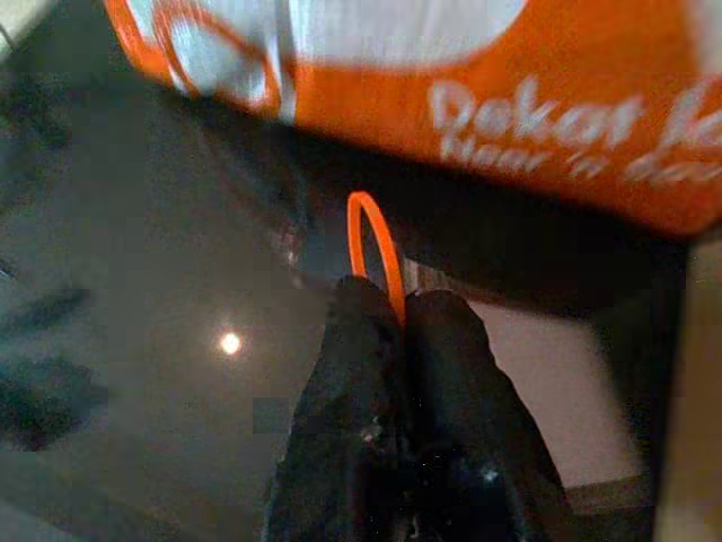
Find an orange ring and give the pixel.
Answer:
(373, 244)

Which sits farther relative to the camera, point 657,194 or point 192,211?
point 192,211

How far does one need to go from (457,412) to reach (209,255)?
171mm

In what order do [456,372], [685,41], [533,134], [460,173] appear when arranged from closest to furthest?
[456,372], [685,41], [533,134], [460,173]

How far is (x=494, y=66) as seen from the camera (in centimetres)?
11.7

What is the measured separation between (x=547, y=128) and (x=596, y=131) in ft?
0.041

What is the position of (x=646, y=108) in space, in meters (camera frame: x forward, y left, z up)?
(0.112, -0.071, 0.039)

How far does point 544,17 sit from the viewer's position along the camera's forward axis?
101 millimetres

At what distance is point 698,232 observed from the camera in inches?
6.32

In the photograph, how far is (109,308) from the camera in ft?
0.705

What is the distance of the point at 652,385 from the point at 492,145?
10.0 cm

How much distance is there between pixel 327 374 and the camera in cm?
6.5

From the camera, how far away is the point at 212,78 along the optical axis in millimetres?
178

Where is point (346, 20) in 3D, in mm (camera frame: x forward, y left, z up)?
(124, 4, 67)

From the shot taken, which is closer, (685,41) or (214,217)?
(685,41)

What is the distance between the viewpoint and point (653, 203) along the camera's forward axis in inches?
5.81

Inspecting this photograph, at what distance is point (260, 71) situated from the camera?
0.163 m
